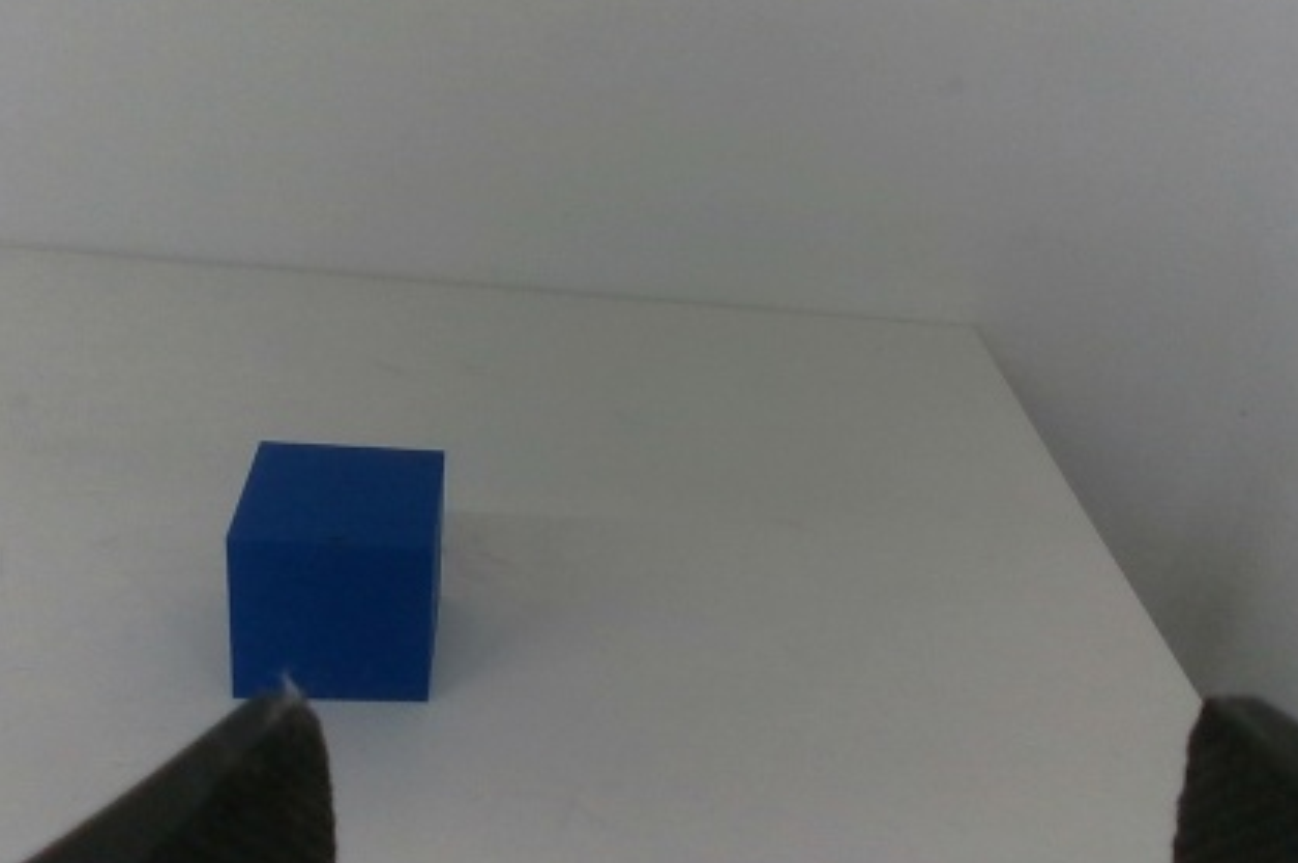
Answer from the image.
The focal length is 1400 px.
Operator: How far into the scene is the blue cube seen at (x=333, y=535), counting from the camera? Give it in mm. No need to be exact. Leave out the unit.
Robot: 362
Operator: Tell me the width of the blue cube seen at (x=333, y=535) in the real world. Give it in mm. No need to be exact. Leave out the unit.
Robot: 53
